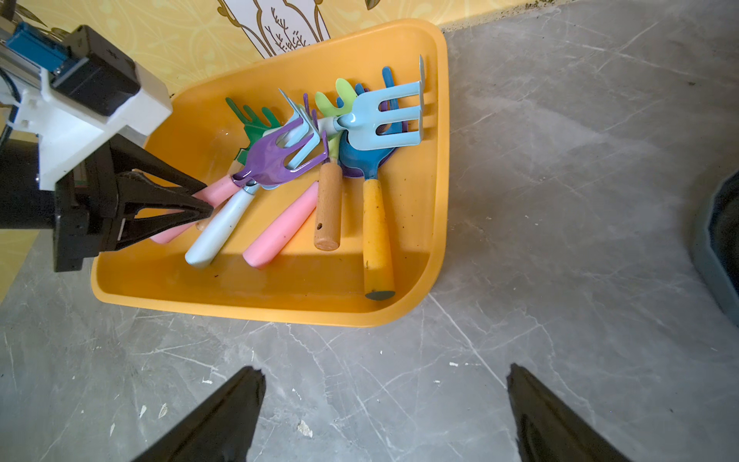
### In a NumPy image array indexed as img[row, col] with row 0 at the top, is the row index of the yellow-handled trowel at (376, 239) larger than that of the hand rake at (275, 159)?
Yes.

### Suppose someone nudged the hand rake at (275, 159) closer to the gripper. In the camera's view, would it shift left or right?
Right.

